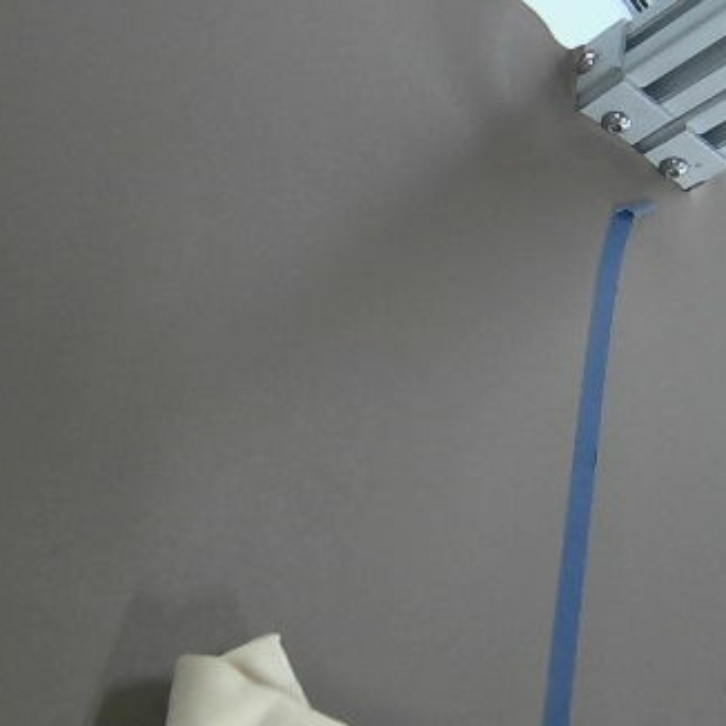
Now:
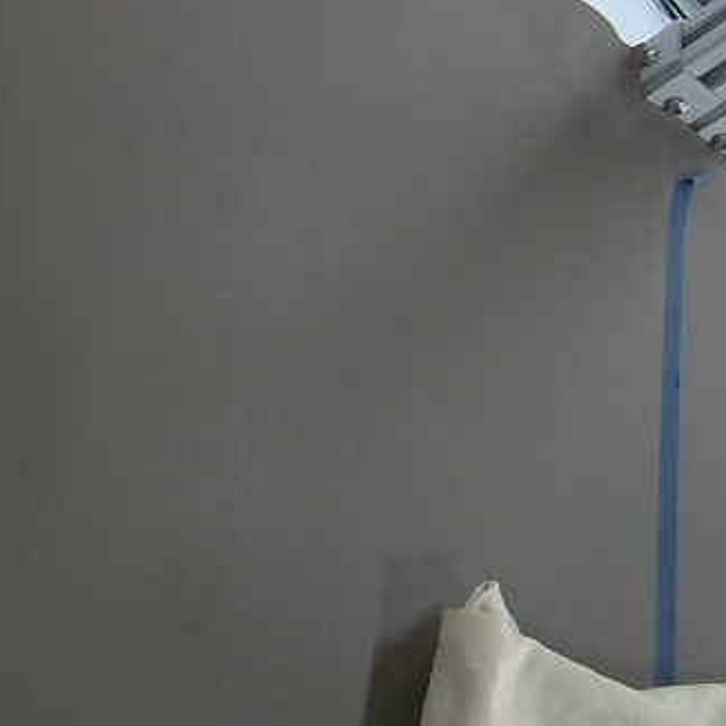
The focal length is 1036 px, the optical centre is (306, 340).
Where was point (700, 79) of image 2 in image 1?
[644, 90]
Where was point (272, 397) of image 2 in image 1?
[17, 478]
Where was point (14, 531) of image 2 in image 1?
out of view
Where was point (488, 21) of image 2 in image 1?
[387, 10]
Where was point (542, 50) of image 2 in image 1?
[454, 48]
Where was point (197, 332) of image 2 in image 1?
out of view
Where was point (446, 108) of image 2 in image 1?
[317, 111]
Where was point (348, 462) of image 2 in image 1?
[120, 565]
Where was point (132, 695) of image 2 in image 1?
out of view
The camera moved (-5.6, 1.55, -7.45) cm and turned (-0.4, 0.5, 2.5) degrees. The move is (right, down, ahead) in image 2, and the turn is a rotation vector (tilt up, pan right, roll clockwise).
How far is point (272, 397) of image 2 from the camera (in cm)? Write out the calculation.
Same point in image 1: (17, 478)
Lens distortion: small
Corrected for the turn = (17, 478) rotated by (0.4, -0.5, -2.5) degrees = (14, 484)
Shift in x = 14 − 272 = -258 px
Pixels from centre = 14 − 306 = -292 px
Depth = (focal length × move right − pixels from centre × move ahead) ÷ shift = (1036 × (-5.6) − (-292) × (-7.45)) ÷ (-258) = (-5801.6 − 2175.4) ÷ (-258) = -7977 ÷ (-258) = 30.9 cm
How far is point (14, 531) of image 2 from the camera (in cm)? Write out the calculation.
Same point in image 1: out of view, so can't triangulate
Estimated depth ≈ 25.4 cm
